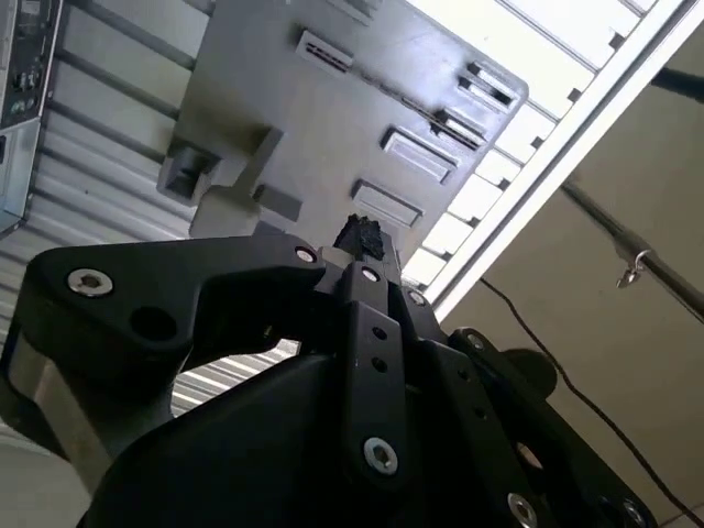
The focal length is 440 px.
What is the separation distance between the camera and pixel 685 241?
131.9 cm

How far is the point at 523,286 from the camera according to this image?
4.644 feet

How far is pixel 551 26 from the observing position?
11.52 inches

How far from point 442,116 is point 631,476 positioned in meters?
2.38

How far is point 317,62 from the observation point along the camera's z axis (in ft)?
0.93

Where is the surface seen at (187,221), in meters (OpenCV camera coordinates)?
(-0.141, -0.036, 0.374)

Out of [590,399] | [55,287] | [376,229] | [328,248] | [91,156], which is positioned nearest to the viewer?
[55,287]

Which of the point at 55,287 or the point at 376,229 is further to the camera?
the point at 376,229

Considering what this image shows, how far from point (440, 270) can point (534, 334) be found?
128.2 centimetres

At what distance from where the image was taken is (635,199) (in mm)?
1240

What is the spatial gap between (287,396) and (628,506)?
6.6 centimetres

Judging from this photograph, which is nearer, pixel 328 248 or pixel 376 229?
pixel 328 248

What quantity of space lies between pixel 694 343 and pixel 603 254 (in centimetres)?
59.5

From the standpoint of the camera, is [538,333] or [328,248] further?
[538,333]

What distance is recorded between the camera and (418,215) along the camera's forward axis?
352 millimetres

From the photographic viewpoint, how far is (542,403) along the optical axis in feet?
0.33

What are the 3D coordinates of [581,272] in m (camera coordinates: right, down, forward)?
(0.741, 0.029, 1.391)

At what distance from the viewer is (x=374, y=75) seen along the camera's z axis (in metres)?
0.30

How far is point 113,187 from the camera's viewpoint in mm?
357

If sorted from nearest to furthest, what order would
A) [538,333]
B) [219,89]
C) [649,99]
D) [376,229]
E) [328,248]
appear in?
[328,248] < [376,229] < [219,89] < [649,99] < [538,333]

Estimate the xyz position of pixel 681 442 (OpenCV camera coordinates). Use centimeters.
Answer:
(144.6, 78.6, 188.5)

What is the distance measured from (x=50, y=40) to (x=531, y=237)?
4.172 ft

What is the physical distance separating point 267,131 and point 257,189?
0.05m
